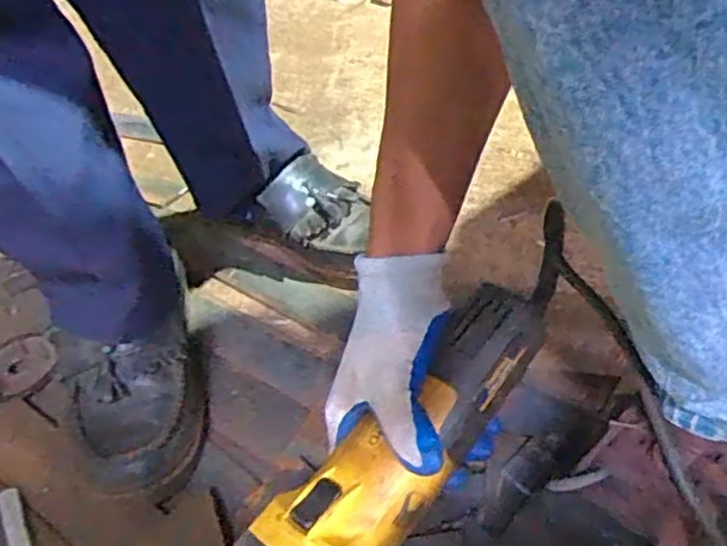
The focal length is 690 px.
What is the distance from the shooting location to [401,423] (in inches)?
14.50

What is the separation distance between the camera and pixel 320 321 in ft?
2.086

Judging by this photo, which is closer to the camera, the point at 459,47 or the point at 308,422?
the point at 459,47

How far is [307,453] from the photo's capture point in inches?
20.21

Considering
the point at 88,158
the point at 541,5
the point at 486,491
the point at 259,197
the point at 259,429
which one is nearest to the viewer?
the point at 541,5

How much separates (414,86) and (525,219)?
0.318 metres

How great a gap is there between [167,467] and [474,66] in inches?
13.60

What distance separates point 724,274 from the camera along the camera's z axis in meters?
0.248

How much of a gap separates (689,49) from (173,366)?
1.458ft

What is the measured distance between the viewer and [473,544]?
42.5cm

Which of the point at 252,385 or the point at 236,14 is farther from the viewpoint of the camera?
the point at 252,385

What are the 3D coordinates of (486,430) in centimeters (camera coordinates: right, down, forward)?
(7.7, 9.8, 41.8)

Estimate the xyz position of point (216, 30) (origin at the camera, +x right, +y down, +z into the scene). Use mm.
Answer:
(-92, -158, 478)

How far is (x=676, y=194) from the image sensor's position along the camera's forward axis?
0.221 meters

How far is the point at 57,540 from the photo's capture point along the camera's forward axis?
0.517 m

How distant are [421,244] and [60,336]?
12.02 inches

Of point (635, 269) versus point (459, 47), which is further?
point (459, 47)

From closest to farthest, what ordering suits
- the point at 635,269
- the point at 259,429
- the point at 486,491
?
the point at 635,269
the point at 486,491
the point at 259,429

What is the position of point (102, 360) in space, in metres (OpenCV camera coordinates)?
(-0.185, 0.064, 0.538)

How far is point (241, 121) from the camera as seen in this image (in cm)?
54.6

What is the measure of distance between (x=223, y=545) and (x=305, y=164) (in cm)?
35.5

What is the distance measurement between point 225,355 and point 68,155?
22.2 cm

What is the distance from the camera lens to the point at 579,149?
0.213m
